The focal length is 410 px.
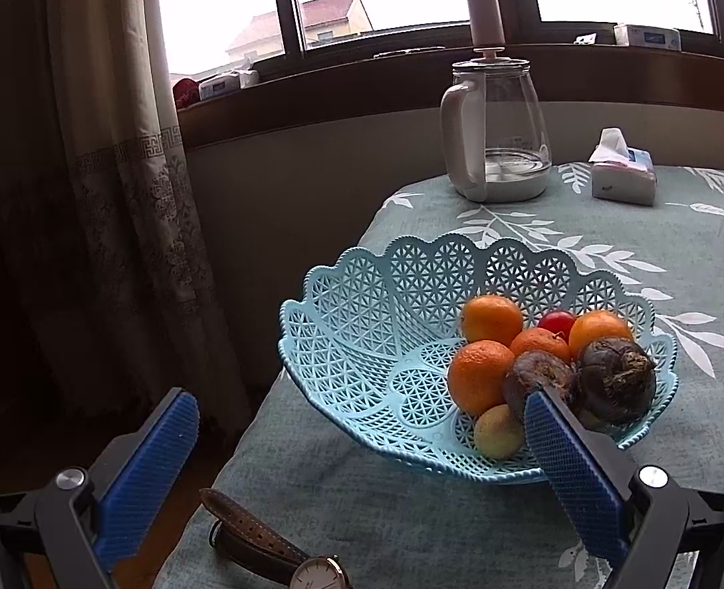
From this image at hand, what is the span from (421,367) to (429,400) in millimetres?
31

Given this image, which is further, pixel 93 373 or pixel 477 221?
pixel 93 373

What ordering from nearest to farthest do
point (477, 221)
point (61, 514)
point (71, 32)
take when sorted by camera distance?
1. point (61, 514)
2. point (477, 221)
3. point (71, 32)

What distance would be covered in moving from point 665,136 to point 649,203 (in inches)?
13.67

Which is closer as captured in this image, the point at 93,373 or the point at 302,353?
the point at 302,353

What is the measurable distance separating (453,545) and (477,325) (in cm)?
14.1

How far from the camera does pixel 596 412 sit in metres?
0.151

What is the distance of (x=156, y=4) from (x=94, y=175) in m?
0.453

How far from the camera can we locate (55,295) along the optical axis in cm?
108.7

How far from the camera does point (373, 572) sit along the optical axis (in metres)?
0.147

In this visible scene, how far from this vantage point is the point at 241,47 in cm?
88.7

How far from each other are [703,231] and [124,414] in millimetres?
1691

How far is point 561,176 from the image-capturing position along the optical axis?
0.569 m

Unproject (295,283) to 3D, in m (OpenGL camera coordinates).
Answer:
(-0.168, 0.027, -1.030)

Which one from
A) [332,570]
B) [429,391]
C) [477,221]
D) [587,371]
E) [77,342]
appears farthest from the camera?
[77,342]

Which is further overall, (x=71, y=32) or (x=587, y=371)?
(x=71, y=32)

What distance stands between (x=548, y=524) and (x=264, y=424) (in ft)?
0.559

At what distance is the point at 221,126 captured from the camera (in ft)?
2.862

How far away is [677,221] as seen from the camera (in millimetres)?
373

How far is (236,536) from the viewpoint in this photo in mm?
160

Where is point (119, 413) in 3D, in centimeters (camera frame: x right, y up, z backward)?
(-92.0, -46.2, -131.7)

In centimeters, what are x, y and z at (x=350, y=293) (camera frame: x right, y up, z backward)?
(-0.8, 0.1, -27.3)

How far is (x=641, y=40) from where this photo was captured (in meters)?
0.538
